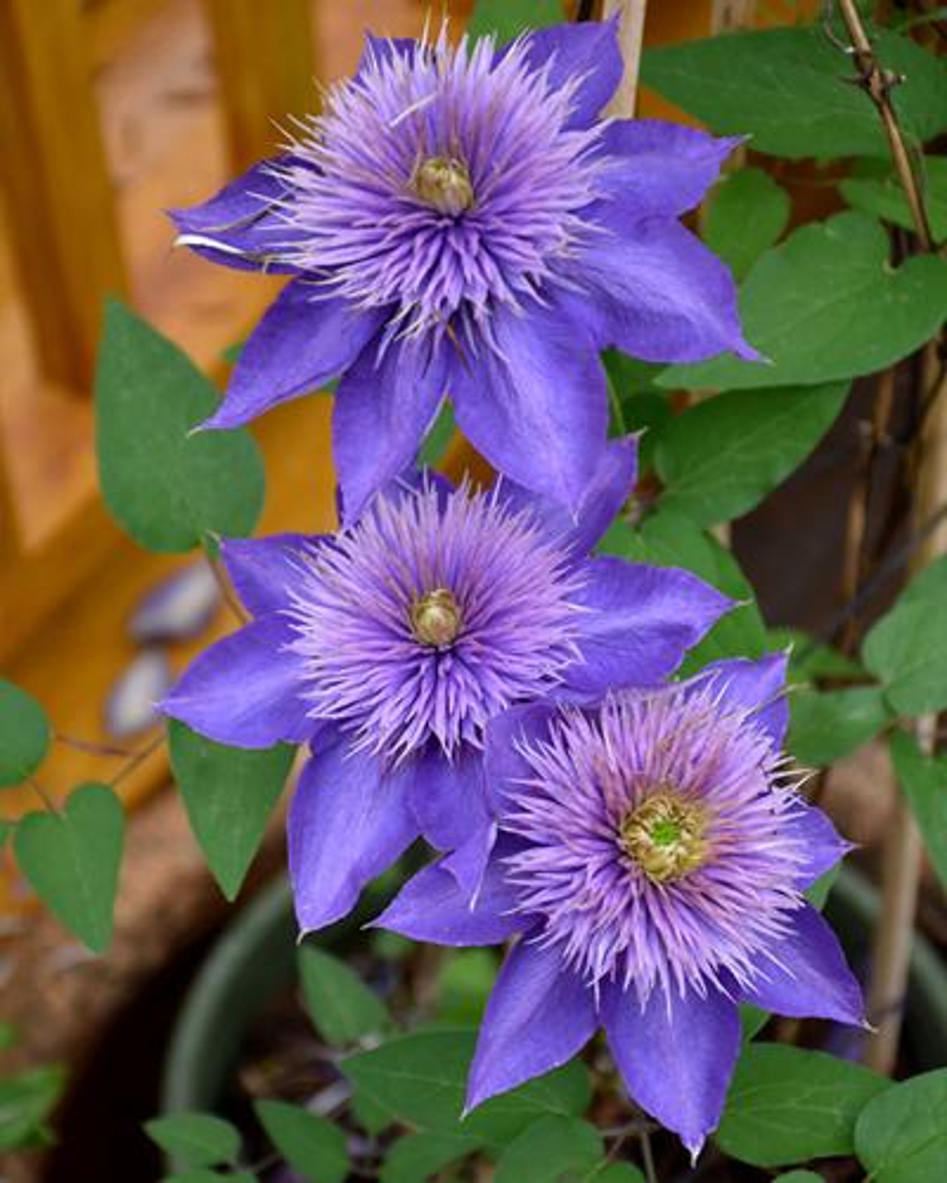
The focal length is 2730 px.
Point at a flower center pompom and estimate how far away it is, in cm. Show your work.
Location: (441, 185)
Opposite edges: (278, 256), (597, 126)
Size in pixels = √((597 − 278)² + (256 − 126)²) = 344 px
True size ≈ 6.9 cm
Distance = focal length × true size / size in pixels = 2730 × 6.9 / 344 = 54.8 cm
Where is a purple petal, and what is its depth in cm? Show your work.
Location: (536, 401)
Opposite edges: (507, 308), (567, 505)
Size in pixels = √((567 − 507)² + (505 − 308)²) = 206 px
True size ≈ 4.1 cm
Distance = focal length × true size / size in pixels = 2730 × 4.1 / 206 = 54.3 cm
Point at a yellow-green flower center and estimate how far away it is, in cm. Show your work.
Location: (666, 836)
Opposite edges: (654, 793), (678, 878)
Size in pixels = √((678 − 654)² + (878 − 793)²) = 88 px
True size ≈ 1.8 cm
Distance = focal length × true size / size in pixels = 2730 × 1.8 / 88 = 55.8 cm
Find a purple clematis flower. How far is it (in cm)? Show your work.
Location: (472, 254)
Opposite edges: (249, 339), (713, 178)
Size in pixels = √((713 − 249)² + (339 − 178)²) = 491 px
True size ≈ 9.8 cm
Distance = focal length × true size / size in pixels = 2730 × 9.8 / 491 = 54.5 cm
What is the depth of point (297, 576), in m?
0.588
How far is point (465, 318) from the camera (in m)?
0.550
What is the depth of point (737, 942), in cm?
55.1
